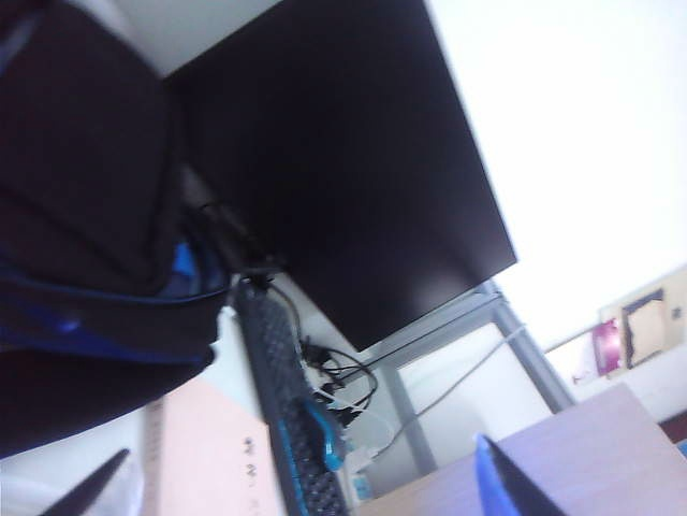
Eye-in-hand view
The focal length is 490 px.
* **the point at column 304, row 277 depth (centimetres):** 71.4
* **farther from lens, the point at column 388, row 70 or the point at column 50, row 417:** point at column 388, row 70
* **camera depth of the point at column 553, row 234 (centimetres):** 95.8
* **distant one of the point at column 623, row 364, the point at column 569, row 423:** point at column 623, row 364
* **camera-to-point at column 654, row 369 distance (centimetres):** 148.3
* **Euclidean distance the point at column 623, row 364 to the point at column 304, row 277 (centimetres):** 113.6
